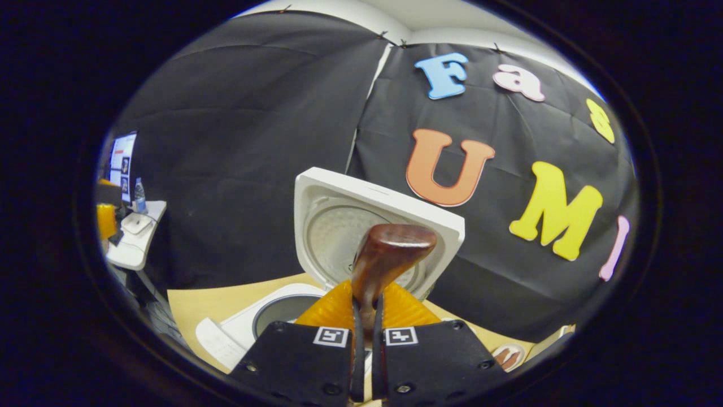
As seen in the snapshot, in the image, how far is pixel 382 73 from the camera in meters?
0.693

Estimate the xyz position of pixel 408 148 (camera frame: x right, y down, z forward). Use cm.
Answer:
(17.6, -26.9, 68.0)

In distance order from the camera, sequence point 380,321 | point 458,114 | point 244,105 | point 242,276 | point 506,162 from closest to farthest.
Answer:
point 380,321, point 506,162, point 458,114, point 244,105, point 242,276

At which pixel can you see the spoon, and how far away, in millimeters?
(389,255), 75 millimeters

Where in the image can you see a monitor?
[121,164]

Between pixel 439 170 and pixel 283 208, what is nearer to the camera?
pixel 439 170

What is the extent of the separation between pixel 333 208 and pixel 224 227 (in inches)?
38.77

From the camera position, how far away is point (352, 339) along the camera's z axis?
0.060 m

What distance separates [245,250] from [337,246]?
1.055 meters

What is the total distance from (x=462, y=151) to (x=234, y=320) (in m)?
0.900

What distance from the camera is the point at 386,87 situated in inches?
27.04

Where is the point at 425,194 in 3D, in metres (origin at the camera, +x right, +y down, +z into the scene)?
(0.233, -0.055, 0.662)

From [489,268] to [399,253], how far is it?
0.650 meters

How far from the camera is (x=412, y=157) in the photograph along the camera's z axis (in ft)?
2.220

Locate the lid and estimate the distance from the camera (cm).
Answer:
(339, 221), 23.2 cm

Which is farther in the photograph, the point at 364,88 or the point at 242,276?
the point at 242,276

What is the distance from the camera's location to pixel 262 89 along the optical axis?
63.8cm

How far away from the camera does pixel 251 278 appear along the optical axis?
3.326 feet

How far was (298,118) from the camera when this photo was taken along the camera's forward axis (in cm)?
77.6

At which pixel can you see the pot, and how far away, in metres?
(282, 307), 0.267 metres

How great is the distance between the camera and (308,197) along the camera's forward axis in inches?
9.10
